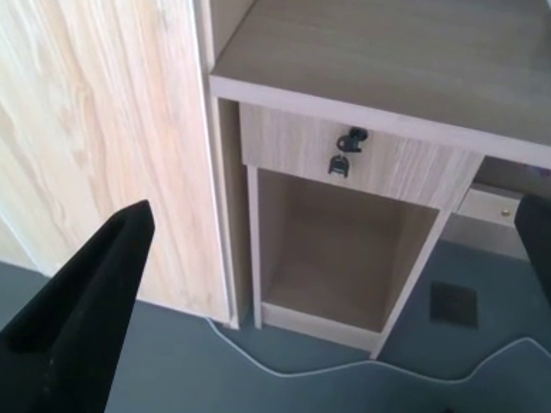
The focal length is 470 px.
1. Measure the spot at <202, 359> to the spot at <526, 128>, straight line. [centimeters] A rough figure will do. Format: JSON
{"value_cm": 77}
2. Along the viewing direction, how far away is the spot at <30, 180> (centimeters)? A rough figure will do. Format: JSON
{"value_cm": 74}
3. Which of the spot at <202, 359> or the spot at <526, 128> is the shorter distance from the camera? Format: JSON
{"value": "spot at <526, 128>"}
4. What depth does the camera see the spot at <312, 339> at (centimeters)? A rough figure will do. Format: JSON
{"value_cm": 102}
